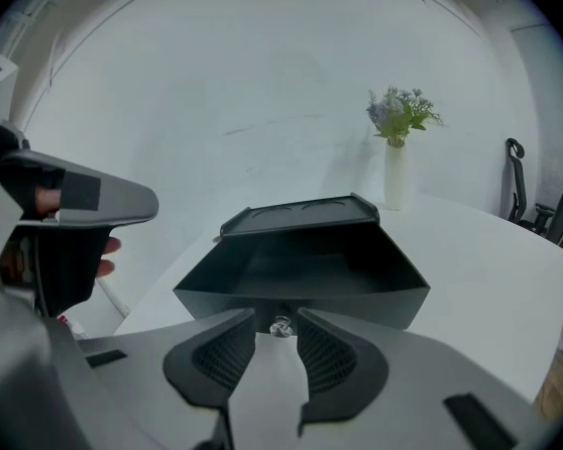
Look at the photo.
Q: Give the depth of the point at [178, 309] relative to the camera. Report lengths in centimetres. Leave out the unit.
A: 19.0
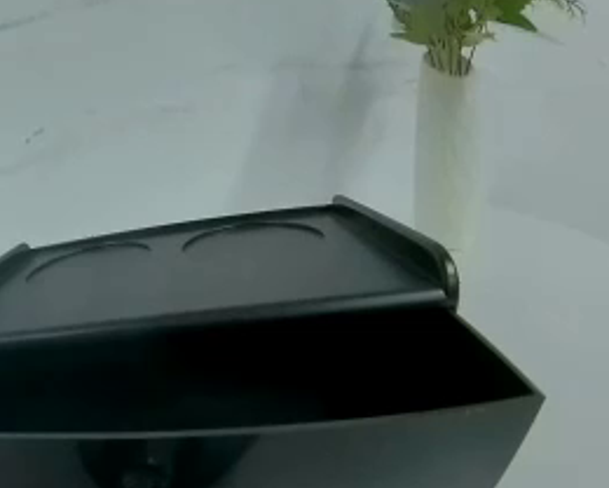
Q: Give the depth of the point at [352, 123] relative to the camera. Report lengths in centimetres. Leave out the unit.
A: 48.7
